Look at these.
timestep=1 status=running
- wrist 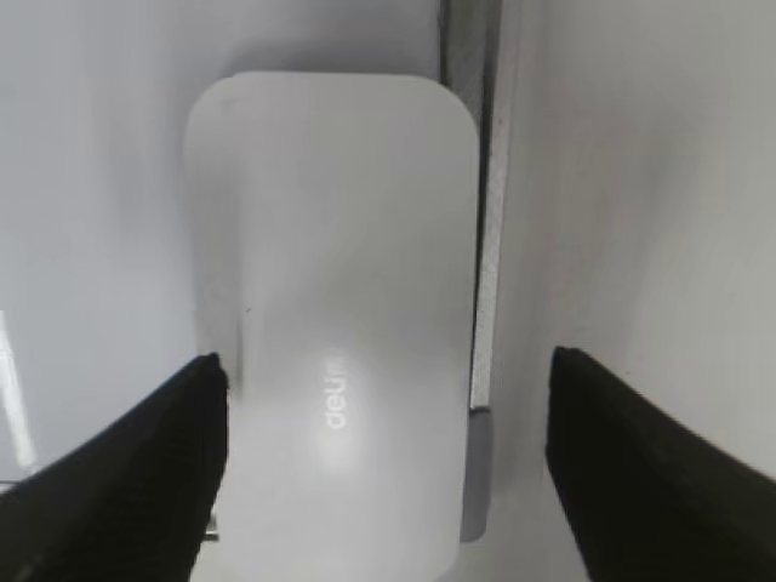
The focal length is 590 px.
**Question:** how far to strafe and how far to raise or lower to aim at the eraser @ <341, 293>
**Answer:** Left: 1.0 cm, up: 1.2 cm

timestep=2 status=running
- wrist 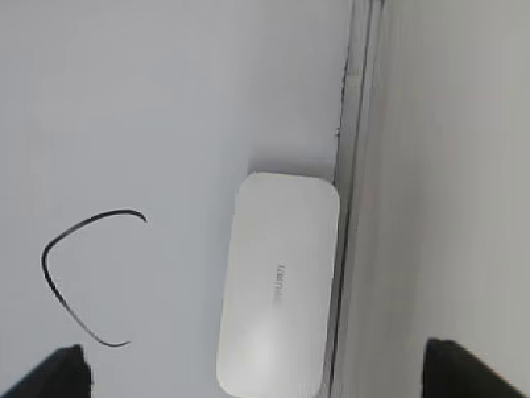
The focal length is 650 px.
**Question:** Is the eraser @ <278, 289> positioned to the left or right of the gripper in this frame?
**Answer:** Right

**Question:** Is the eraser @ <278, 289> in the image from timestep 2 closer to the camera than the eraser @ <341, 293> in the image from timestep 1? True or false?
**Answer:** False

